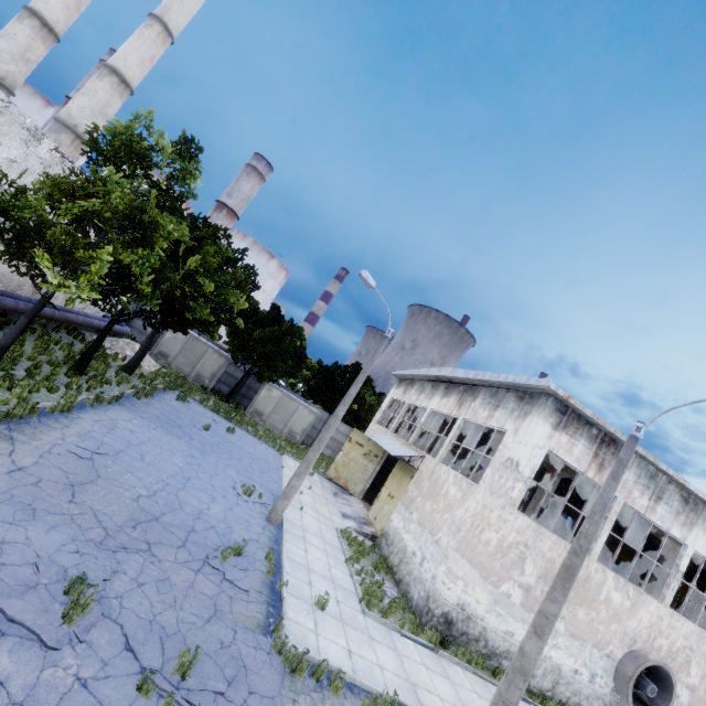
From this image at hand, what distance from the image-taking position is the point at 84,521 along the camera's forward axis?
7.84m

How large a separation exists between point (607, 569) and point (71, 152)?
44688 millimetres

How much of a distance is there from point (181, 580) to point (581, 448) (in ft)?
46.6

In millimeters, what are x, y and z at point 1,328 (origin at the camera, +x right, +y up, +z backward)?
(-15186, 1073, -15258)

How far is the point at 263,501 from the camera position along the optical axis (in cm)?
1476

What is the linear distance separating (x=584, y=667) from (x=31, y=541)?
728 inches

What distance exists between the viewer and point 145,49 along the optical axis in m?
30.5

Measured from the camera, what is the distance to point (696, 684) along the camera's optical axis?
14508 mm

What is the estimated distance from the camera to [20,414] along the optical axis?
9922 millimetres

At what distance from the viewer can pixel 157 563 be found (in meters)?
7.97

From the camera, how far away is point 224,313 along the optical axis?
17578mm

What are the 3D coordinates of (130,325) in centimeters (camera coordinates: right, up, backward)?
(-2005, 244, -3184)

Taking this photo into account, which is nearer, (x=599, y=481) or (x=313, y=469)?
(x=599, y=481)

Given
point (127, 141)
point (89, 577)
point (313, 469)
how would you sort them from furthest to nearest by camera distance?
point (313, 469)
point (127, 141)
point (89, 577)

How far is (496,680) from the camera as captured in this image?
12.5 meters

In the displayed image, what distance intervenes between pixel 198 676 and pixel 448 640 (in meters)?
9.98

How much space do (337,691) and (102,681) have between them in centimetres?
469

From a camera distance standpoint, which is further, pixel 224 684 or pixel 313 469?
pixel 313 469

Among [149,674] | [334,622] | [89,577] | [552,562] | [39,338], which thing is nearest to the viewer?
[149,674]

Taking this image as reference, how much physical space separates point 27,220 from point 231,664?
12915 millimetres

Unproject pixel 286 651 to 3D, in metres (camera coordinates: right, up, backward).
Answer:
(-1.47, -6.56, -7.77)

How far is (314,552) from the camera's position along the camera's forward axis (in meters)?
13.4
